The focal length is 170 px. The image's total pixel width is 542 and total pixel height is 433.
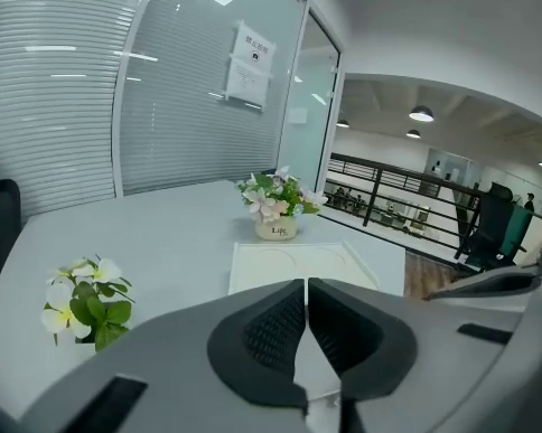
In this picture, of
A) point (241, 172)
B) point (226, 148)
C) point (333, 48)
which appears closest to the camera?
point (226, 148)

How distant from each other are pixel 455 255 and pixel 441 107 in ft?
12.198

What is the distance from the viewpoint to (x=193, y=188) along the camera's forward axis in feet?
2.754

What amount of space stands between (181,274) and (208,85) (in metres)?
0.898

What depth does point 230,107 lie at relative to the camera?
34.77 inches

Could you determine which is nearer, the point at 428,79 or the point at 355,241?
the point at 355,241

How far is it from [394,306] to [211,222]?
1.842 ft

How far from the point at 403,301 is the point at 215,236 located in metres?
0.482

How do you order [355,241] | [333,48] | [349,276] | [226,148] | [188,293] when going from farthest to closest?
[333,48] → [226,148] → [355,241] → [188,293] → [349,276]

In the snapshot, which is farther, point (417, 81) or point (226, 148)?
point (417, 81)

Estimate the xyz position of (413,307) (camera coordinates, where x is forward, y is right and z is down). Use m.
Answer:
(0.055, 0.061, 0.044)

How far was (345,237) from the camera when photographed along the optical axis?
52.9 cm

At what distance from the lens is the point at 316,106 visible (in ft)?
5.496

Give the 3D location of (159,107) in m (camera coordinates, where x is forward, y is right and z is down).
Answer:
(0.631, -0.528, -0.469)

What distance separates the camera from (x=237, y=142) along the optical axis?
1030 mm

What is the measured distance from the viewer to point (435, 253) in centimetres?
156.5

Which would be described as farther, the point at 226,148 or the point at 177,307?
the point at 226,148

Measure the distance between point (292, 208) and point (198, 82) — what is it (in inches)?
32.34

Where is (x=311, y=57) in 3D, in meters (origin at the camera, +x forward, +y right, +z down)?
(1.279, 0.353, -1.652)

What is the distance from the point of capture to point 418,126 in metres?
2.925

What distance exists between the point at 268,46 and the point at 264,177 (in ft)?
3.512

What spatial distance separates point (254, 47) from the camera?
761 millimetres

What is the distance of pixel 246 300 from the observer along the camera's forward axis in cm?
8.6
